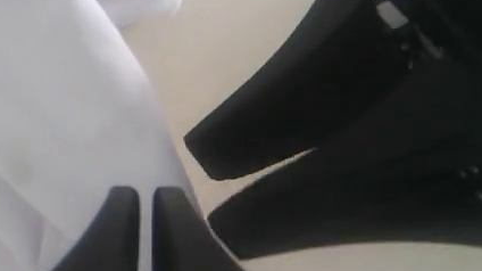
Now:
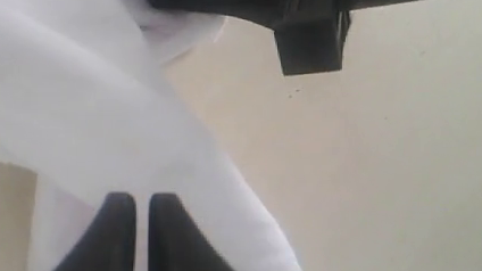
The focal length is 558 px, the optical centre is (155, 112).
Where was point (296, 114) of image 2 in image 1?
hidden
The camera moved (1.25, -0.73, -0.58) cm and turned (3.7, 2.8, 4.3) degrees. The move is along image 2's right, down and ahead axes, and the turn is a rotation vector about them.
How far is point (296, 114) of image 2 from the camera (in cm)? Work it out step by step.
Same point in image 1: hidden, so can't triangulate
Depth ~ 31.2 cm
